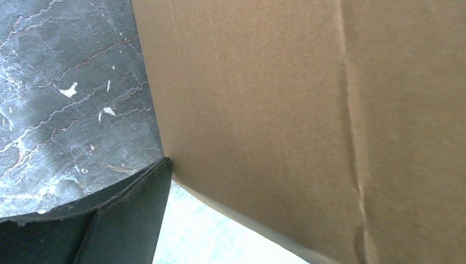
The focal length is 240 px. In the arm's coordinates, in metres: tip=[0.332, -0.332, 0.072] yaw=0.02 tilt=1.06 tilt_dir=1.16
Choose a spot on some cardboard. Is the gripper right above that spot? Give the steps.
Cardboard: at (308, 89)
Where the gripper would land: (190, 157)
Error right in the picture ≈ -0.032 m (measured in the arm's xy plane; from this camera angle, the point appears right of the landing spot)
Error up in the picture ≈ 0.028 m
Picture right, in the arm's axes = (cos(yaw), sin(yaw)) = (cos(0.02), sin(0.02)) = (1.000, 0.020)
Picture up, in the arm's axes = (-sin(yaw), cos(yaw)) = (-0.020, 1.000)
Move = error right * picture right + error up * picture up = -0.032 * (1.000, 0.020) + 0.028 * (-0.020, 1.000) = (-0.033, 0.027) m
New position = tip + move = (0.332, -0.332) + (-0.033, 0.027) = (0.299, -0.305) m
Distance to move = sqrt((-0.033)^2 + 0.027^2) = 0.043 m
Lined up (within 0.02 m)? 0.043 >= 0.02, so no
